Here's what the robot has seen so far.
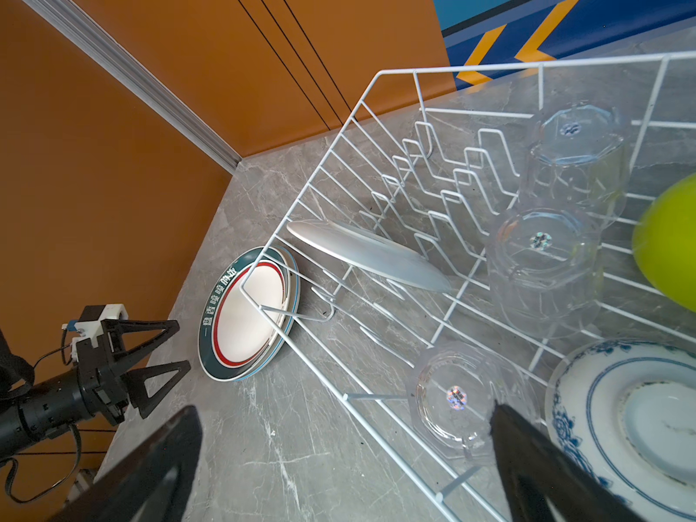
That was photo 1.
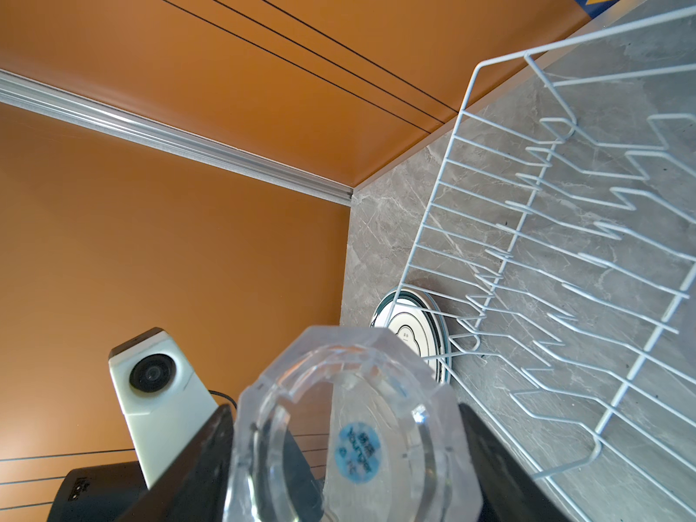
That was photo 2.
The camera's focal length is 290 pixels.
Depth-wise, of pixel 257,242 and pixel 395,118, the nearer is pixel 395,118.
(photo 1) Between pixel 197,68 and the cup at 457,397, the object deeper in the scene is pixel 197,68.
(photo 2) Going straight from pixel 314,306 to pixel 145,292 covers 39 centimetres.
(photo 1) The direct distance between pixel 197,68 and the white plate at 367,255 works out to 62 centimetres.
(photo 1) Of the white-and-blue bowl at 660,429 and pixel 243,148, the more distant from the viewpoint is pixel 243,148.
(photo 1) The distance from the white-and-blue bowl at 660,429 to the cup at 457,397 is 10 centimetres.
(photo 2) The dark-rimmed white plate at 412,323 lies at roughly 47 centimetres from the camera.
